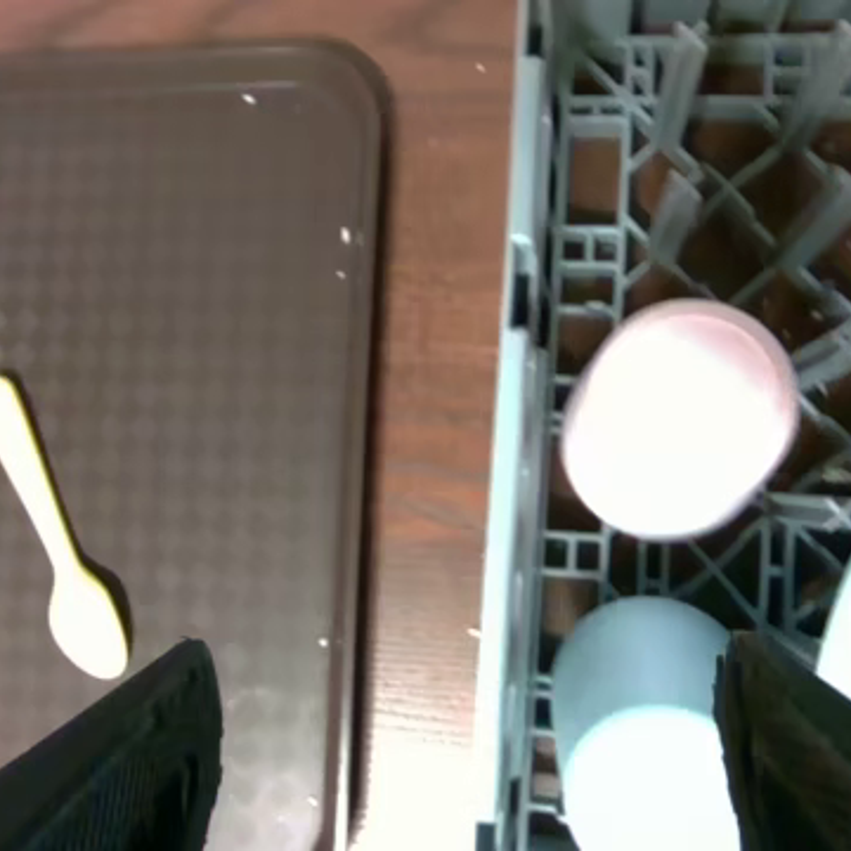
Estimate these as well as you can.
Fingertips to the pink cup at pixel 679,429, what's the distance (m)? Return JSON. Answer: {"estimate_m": 0.135}
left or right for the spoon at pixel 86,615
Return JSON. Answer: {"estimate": "left"}
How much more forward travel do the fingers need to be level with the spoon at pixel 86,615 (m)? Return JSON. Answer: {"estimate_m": 0.224}
